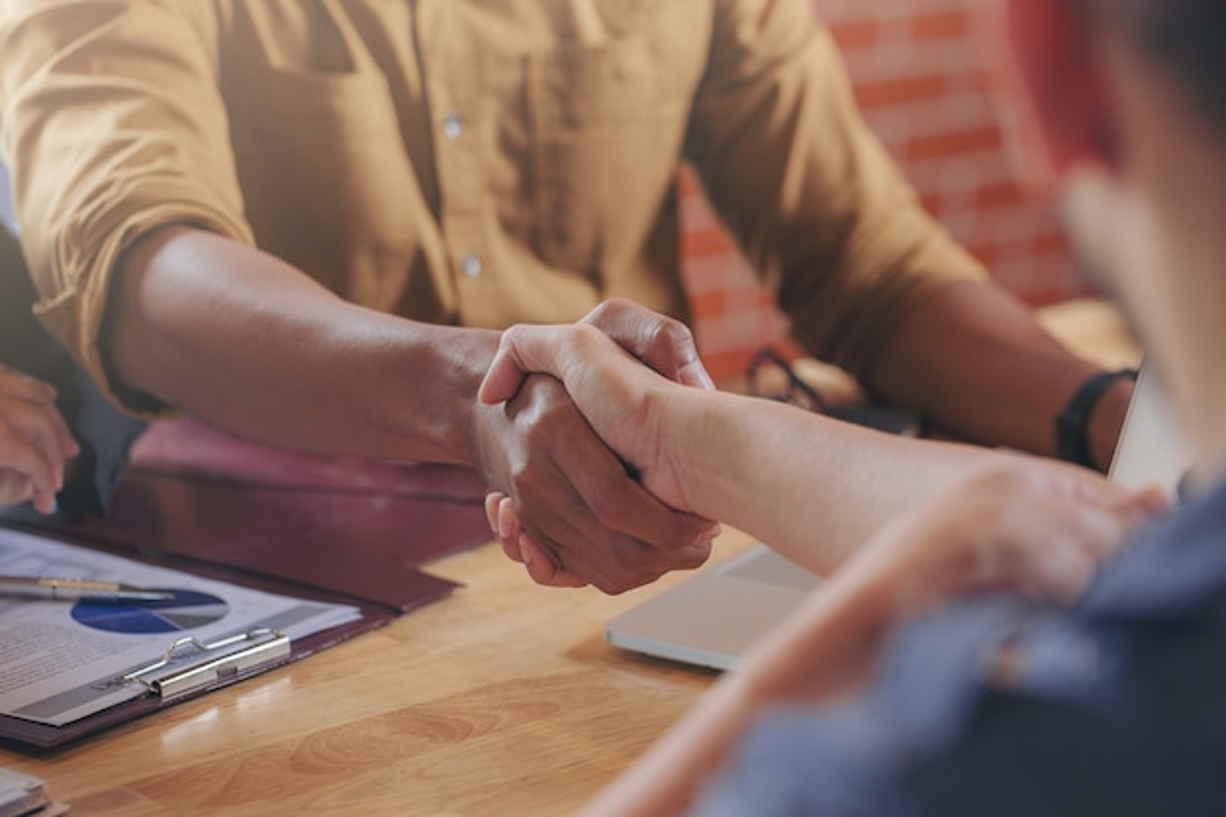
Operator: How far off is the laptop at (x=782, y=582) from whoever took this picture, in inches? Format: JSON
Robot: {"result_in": 50.7}
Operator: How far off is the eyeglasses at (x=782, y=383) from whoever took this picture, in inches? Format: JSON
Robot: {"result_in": 66.0}
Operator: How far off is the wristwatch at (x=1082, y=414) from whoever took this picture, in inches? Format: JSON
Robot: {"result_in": 60.5}
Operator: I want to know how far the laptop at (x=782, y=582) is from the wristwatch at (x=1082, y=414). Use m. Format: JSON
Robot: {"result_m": 0.326}
